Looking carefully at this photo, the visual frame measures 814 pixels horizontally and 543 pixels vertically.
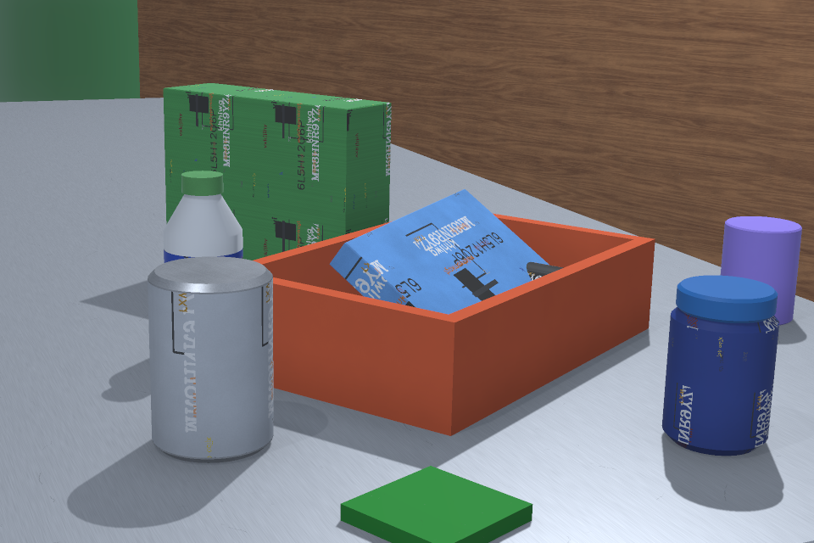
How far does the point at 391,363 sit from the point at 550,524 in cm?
18.0

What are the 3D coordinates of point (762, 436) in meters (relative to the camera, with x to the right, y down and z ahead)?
(0.220, 0.102, 0.797)

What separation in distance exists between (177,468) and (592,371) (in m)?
0.33

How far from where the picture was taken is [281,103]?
107.2 cm

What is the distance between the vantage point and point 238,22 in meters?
5.77

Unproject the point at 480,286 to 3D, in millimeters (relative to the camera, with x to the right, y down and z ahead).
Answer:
(54, 11, 954)

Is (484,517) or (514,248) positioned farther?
(514,248)

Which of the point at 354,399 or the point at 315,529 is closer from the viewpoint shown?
the point at 315,529

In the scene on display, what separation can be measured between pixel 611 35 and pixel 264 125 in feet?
11.97

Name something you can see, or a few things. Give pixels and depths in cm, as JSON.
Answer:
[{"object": "tile", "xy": [436, 510], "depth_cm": 68.7}, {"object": "box", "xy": [281, 160], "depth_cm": 108.4}]

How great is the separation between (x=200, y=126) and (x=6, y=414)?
376mm

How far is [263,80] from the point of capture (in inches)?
225.67

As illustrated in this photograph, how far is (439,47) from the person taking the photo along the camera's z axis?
16.625 ft

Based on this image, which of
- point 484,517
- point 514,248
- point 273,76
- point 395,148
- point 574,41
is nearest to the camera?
point 484,517

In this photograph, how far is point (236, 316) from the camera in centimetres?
74.5

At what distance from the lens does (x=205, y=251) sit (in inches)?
36.26

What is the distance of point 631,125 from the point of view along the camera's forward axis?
4.58 meters

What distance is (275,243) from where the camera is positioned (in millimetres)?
1106
